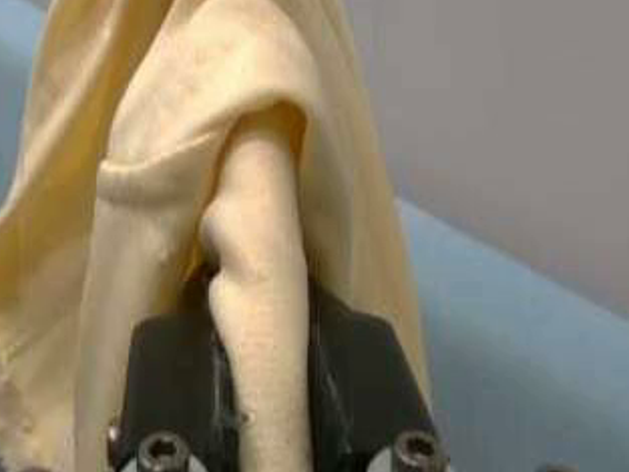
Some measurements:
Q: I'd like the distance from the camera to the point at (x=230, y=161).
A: Roughly 5.2in.
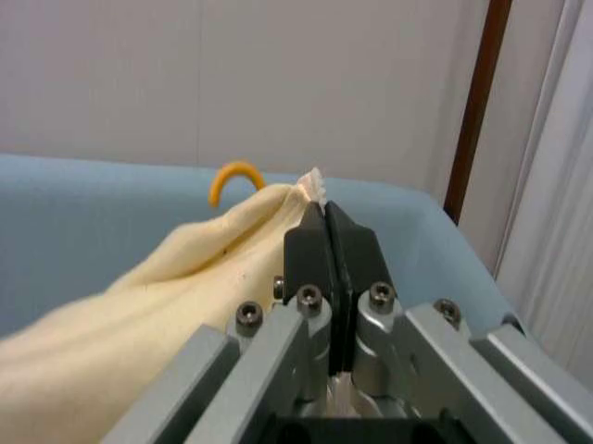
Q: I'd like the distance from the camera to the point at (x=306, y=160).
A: Roughly 31.9in.
